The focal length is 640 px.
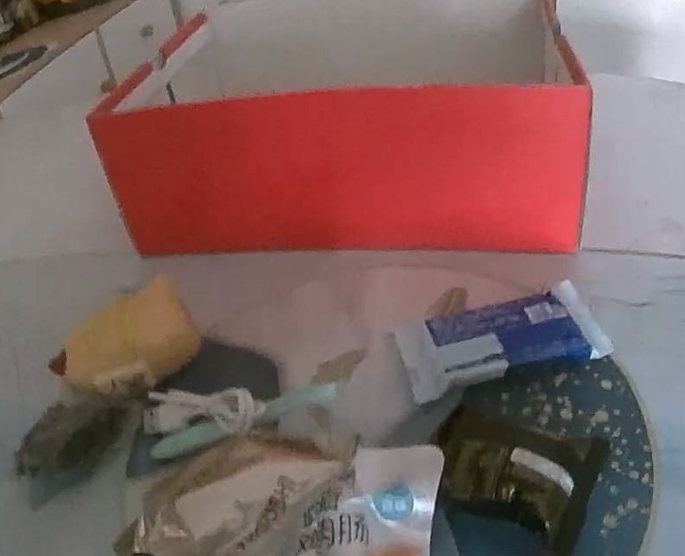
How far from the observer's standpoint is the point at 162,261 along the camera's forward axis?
1.317ft

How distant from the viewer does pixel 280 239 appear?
1.238ft

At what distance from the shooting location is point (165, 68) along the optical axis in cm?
40.9

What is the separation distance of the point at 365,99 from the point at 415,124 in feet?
0.087

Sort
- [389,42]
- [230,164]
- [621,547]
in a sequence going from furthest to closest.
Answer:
[389,42]
[230,164]
[621,547]

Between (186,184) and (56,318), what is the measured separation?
0.119m

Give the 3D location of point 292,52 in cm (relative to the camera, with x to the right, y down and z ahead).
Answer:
(-3.9, -18.2, 49.5)

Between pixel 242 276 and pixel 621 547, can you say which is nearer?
pixel 621 547

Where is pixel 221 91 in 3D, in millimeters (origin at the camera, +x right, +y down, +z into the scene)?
(-92, -148, 486)

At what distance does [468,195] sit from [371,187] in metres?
0.050

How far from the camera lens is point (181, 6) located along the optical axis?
3.687 feet

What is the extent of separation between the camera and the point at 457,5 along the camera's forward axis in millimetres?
445

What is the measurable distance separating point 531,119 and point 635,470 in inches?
6.41

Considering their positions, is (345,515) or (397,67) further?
(397,67)

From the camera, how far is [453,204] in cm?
33.5

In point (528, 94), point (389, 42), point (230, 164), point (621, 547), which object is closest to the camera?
point (621, 547)

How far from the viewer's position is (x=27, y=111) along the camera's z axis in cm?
73.4

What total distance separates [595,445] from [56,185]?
48.0 centimetres

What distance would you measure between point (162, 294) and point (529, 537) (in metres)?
0.197

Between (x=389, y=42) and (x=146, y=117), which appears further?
(x=389, y=42)

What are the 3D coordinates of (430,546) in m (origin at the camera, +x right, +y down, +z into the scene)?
(0.033, 0.098, 0.221)

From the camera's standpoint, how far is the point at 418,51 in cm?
47.5

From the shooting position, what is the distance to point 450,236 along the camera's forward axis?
1.150 feet
